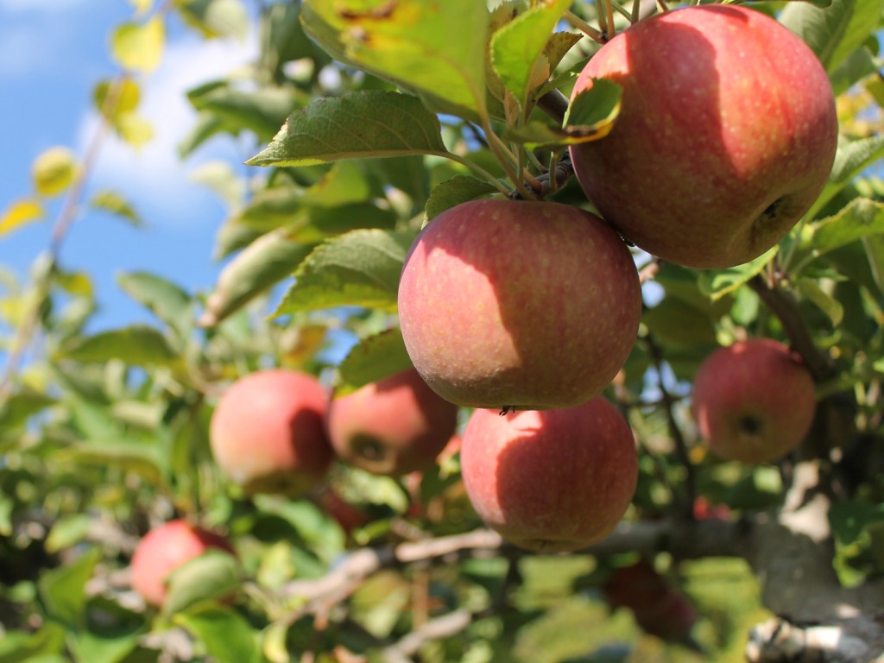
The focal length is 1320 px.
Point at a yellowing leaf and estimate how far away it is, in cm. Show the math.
Location: (139, 45)
Edges: (115, 59), (164, 29)
Span in the image = √((164 − 115)² + (59 − 29)²) = 57 px
True span ≈ 4.0 cm
Depth = focal length × true span ÷ span in the image = 1320 × 4.0 ÷ 57 = 92.6 cm
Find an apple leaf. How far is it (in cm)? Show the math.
Location: (355, 131)
Edges: (249, 161), (438, 120)
Span in the image = √((438 − 249)² + (161 − 120)²) = 193 px
True span ≈ 6.2 cm
Depth = focal length × true span ÷ span in the image = 1320 × 6.2 ÷ 193 = 42.4 cm
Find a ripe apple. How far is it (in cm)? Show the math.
Location: (519, 305)
Edges: (399, 301), (639, 306)
Span in the image = √((639 − 399)² + (306 − 301)²) = 240 px
True span ≈ 7.3 cm
Depth = focal length × true span ÷ span in the image = 1320 × 7.3 ÷ 240 = 40.1 cm
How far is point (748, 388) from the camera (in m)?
0.605
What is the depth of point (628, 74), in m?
0.388
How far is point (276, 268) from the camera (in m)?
0.687
